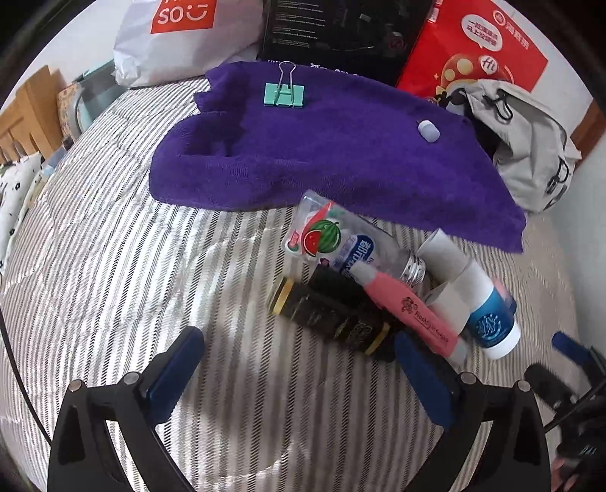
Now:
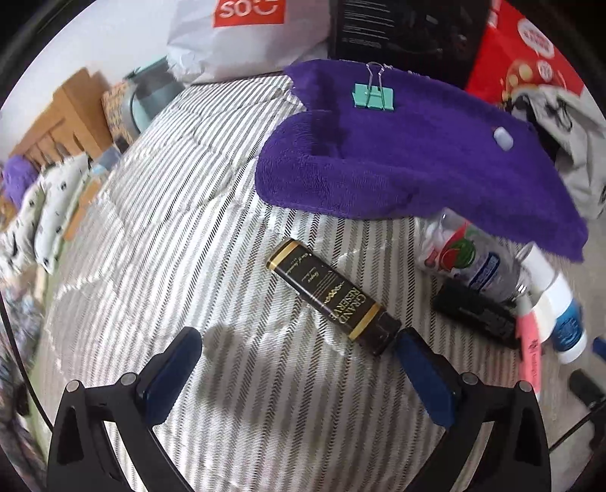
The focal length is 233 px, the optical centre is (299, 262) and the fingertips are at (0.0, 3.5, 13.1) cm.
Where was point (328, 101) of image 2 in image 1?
[238, 101]
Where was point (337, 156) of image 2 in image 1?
[220, 154]
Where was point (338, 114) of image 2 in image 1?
[242, 113]
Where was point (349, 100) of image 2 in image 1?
[260, 100]
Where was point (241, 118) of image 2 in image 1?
[159, 122]
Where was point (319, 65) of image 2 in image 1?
[238, 67]
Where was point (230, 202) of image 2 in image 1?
[131, 201]
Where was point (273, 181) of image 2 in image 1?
[160, 180]
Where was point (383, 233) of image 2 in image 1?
[256, 223]
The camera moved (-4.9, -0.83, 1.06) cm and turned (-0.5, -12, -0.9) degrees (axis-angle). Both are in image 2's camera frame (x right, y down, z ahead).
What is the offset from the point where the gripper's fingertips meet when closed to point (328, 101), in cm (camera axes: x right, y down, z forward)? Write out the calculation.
Same point in image 1: (238, 101)
Lens distortion: too large to triangulate
Estimated depth ≈ 17.7 cm
Right of the camera ≈ 2.7 cm
Down from the camera ≈ -15.0 cm
From the fingertips = (right, down, depth) − fingertips = (2.7, -15.0, 17.7) − (0.0, 3.5, 13.1) = (2.7, -18.5, 4.6) cm
Between the fingers? no
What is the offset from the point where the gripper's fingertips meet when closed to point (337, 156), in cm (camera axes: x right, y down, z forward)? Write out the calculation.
Same point in image 1: (220, 154)
Lens distortion: too large to triangulate
Estimated depth ≈ 14.7 cm
Right of the camera ≈ 2.6 cm
Down from the camera ≈ -7.3 cm
From the fingertips = (right, down, depth) − fingertips = (2.6, -7.3, 14.7) − (0.0, 3.5, 13.1) = (2.6, -10.8, 1.6) cm
Between the fingers? no
